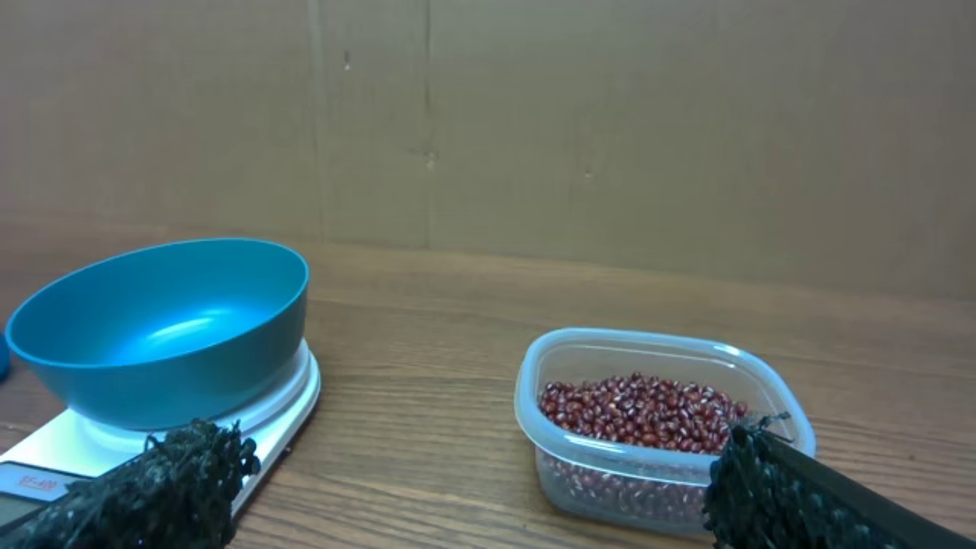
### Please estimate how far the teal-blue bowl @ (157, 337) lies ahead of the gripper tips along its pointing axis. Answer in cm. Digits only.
24.1

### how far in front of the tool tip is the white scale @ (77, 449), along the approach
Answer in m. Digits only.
0.153

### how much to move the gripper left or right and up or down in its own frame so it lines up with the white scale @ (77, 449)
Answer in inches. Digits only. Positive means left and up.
[+9.8, -5.9]

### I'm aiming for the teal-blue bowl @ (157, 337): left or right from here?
left

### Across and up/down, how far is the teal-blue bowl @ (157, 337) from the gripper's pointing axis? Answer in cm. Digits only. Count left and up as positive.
[+24.6, -12.7]

